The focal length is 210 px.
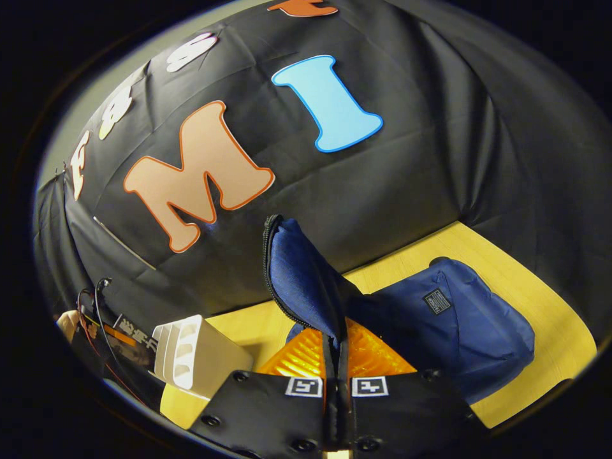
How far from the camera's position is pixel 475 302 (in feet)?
0.66

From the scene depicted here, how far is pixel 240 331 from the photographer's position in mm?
553

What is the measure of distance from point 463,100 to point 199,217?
713 mm

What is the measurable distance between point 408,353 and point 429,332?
0.151 ft

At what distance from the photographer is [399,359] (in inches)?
2.91

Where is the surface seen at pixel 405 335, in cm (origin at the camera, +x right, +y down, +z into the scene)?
(13.4, 17.0, 22.6)

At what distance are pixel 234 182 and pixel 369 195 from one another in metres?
0.30

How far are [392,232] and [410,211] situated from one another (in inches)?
2.92

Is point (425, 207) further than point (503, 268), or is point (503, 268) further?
point (425, 207)

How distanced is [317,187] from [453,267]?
326mm

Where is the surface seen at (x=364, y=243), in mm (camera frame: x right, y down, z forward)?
(147, 41, 493)

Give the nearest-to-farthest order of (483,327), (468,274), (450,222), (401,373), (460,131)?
(401,373) < (483,327) < (468,274) < (460,131) < (450,222)

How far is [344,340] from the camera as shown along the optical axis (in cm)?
10.0

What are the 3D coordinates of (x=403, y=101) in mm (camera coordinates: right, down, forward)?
(194, -318, 321)

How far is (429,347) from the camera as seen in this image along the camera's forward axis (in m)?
0.19

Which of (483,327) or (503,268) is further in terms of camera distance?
(503,268)

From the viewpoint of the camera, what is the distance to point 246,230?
48.0 cm

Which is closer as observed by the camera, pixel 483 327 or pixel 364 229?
pixel 483 327

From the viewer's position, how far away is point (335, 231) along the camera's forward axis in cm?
47.7

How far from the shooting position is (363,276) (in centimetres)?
49.3

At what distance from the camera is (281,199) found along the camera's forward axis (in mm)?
442

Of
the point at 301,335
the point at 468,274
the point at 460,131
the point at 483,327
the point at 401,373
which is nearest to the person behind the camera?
the point at 401,373

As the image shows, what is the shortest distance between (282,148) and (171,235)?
0.39 m
